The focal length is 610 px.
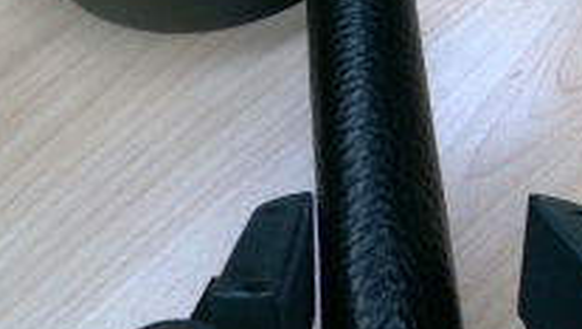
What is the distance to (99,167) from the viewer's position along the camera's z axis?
0.711 ft

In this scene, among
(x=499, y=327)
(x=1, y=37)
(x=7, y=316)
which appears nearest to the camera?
(x=499, y=327)

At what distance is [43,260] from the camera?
0.203 metres

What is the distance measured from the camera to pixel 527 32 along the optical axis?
21.3cm

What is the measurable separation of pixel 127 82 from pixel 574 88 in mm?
158

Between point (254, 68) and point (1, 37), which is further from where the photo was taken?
point (1, 37)

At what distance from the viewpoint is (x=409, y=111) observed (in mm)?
107

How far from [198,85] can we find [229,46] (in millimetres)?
20

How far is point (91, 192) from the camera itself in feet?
0.696

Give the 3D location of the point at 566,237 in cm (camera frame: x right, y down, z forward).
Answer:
(4.0, 1.0, 8.3)

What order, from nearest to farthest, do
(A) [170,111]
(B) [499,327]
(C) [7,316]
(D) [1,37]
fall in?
(B) [499,327], (C) [7,316], (A) [170,111], (D) [1,37]

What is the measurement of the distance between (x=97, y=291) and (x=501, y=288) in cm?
12.4

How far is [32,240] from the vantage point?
207 millimetres

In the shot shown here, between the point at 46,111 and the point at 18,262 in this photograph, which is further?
the point at 46,111

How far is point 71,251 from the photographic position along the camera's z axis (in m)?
0.203

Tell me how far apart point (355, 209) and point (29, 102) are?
0.177 meters

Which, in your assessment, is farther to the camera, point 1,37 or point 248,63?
point 1,37

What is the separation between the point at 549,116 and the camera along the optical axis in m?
0.196

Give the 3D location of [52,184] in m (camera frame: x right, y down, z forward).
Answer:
(-0.080, 0.007, 0.217)

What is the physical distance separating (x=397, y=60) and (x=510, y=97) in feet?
0.336

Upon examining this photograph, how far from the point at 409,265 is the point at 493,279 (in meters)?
0.096

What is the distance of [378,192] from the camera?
9.6 centimetres

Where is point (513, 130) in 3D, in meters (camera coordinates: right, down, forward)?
(0.074, -0.011, 0.195)
